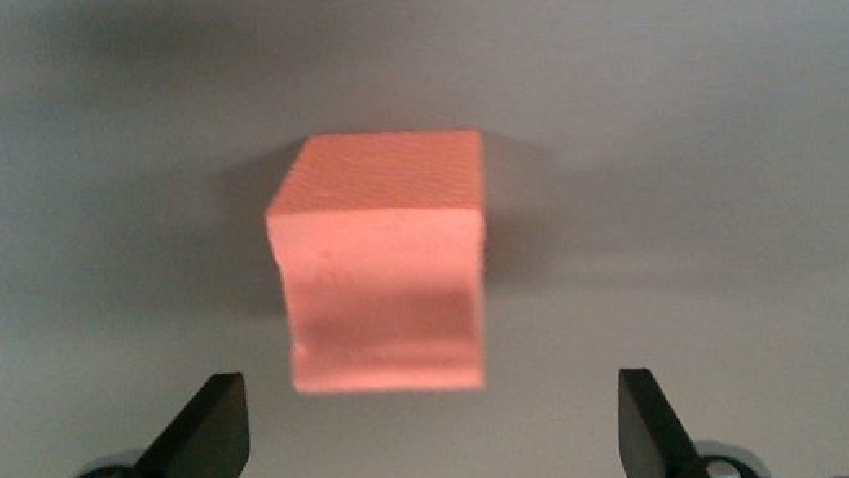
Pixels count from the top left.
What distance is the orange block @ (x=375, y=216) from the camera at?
approx. 16.7 cm
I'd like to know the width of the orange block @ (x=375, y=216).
approx. 5.6 cm
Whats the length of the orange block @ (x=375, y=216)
approx. 8.3 cm
